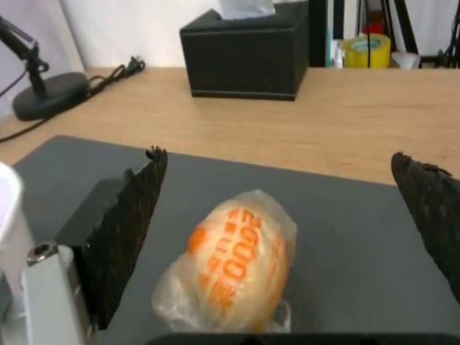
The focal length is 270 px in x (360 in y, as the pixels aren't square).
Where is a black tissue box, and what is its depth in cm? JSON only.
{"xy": [254, 58], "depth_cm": 43.1}
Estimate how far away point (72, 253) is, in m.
0.069
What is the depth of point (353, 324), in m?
0.192
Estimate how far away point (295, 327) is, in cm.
19.4
